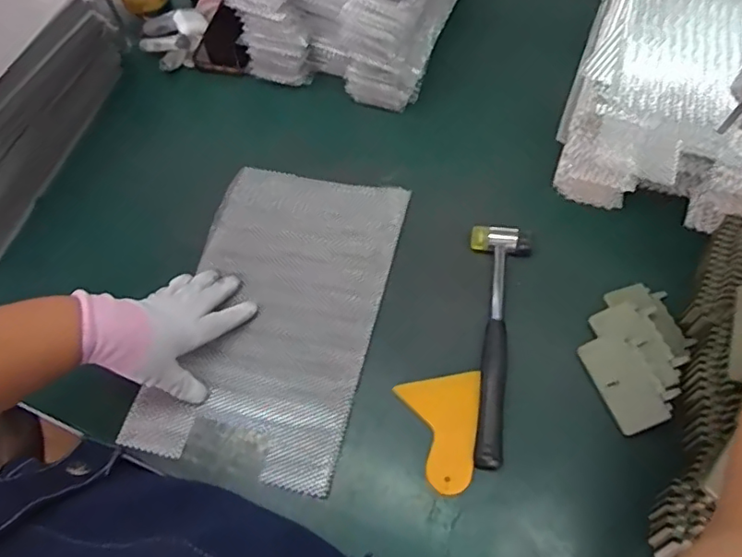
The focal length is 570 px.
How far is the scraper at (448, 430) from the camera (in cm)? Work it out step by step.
Opposite edges: (448, 375), (448, 496)
True size ≈ 10.5 cm
Size in the image = 496 − 375 = 121 px
Depth = focal length × true size ÷ size in the image = 570 × 10.5 ÷ 121 = 49.5 cm
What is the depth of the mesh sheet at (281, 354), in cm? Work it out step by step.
Opposite edges: (345, 183), (263, 482)
True size ≈ 31.0 cm
Size in the image = √((345 − 263)² + (482 − 183)²) = 310 px
Depth = focal length × true size ÷ size in the image = 570 × 31.0 ÷ 310 = 57.0 cm
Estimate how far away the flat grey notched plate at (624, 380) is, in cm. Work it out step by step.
Opposite edges: (599, 338), (651, 427)
True size ≈ 9.1 cm
Size in the image = √((651 − 599)² + (427 − 338)²) = 103 px
Depth = focal length × true size ÷ size in the image = 570 × 9.1 ÷ 103 = 50.4 cm
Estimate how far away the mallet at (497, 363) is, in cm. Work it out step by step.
Opposite edges: (497, 226), (502, 464)
True size ≈ 22.0 cm
Size in the image = √((502 − 497)² + (464 − 226)²) = 238 px
Depth = focal length × true size ÷ size in the image = 570 × 22.0 ÷ 238 = 52.7 cm
